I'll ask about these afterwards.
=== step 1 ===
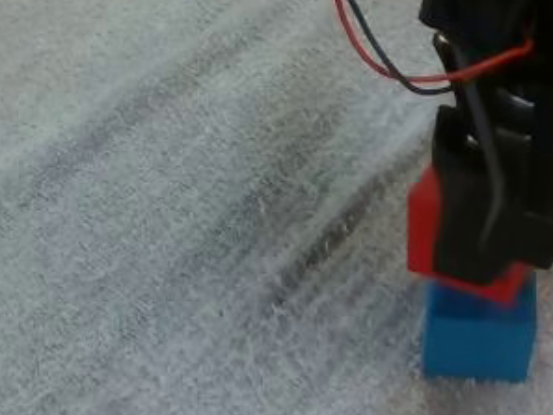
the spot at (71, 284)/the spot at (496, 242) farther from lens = spot at (71, 284)
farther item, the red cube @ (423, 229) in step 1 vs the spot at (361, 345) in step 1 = spot at (361, 345) in step 1
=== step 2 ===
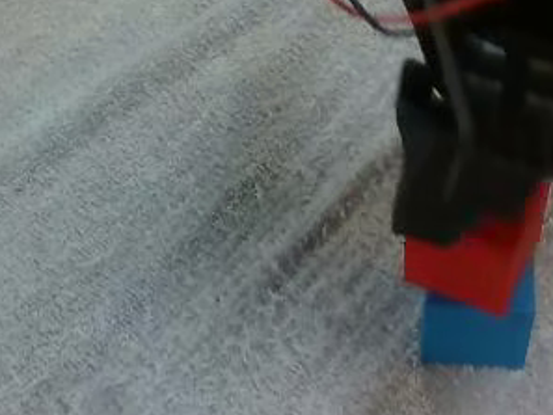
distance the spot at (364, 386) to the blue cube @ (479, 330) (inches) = 2.0
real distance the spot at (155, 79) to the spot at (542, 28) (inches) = 10.5
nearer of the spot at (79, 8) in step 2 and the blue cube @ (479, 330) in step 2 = blue cube @ (479, 330) in step 2
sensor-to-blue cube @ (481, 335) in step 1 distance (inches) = 16.5
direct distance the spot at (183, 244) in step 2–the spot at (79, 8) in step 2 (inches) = 6.5
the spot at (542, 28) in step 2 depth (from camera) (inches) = 12.3
